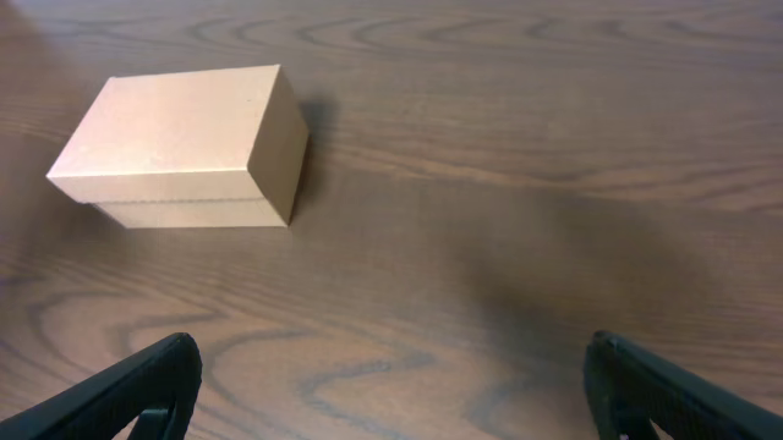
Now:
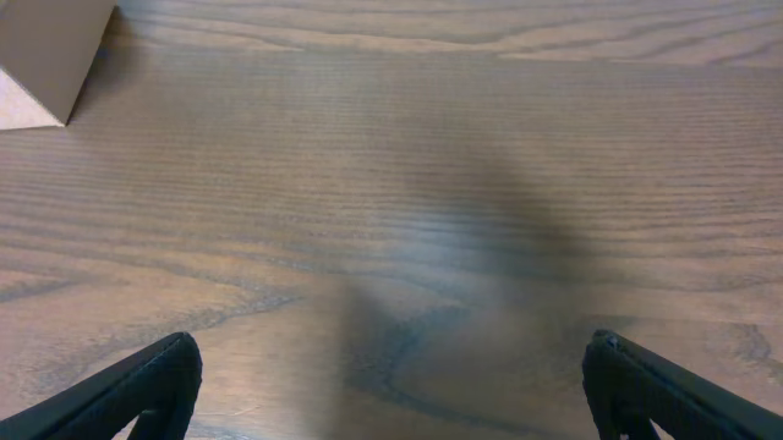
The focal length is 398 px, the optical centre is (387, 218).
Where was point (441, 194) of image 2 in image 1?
[525, 301]
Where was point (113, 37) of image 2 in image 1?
[309, 160]
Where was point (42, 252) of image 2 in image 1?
[284, 311]
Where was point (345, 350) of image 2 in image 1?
[460, 397]
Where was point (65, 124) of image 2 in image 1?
[288, 225]
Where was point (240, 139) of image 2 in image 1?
[394, 247]
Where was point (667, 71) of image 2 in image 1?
[709, 215]
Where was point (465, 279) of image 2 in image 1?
[537, 362]
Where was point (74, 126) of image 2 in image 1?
[292, 227]
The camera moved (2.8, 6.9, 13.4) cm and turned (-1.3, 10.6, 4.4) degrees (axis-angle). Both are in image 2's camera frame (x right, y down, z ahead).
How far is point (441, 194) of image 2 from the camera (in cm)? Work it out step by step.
Match in image 1: (525, 301)
Lens distortion: small
With the camera's turn undone = (525, 301) rotated by (1.3, -10.6, -4.4) degrees = (452, 281)
Disparity in y = 281 - 194 = 87 px
Pixels from centre = 281 - 218 = 63 px
Depth = (focal length · move down - pixels from centre · move ahead) / disparity = (398 · 6.9 - 63 · 13.4) / 87 = (2746.2 - 844.2) / 87 = 1902 / 87 = 21.9 cm
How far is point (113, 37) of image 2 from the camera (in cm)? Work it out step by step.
Match in image 1: (309, 160)
Lens distortion: small
With the camera's turn undone = (309, 160) rotated by (1.3, -10.6, -4.4) degrees = (223, 157)
Disparity in y = 157 - 37 = 120 px
Pixels from centre = 157 - 218 = -61 px
Depth = (focal length · move down - pixels from centre · move ahead) / disparity = (398 · 6.9 - (-61) · 13.4) / 120 = (2746.2 - (-817.4)) / 120 = 3563.6 / 120 = 29.7 cm
